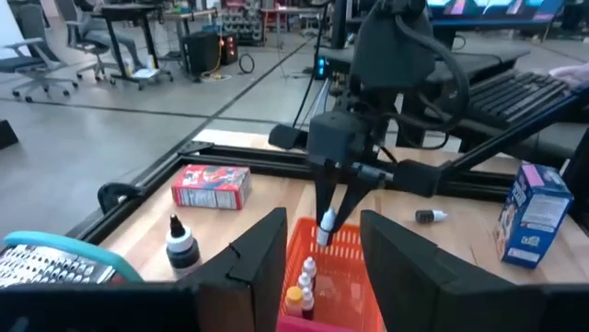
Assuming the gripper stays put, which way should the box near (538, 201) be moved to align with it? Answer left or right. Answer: left
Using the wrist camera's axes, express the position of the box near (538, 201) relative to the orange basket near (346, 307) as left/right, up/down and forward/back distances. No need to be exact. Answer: right: 23 cm, then up: 13 cm, then forward: 0 cm
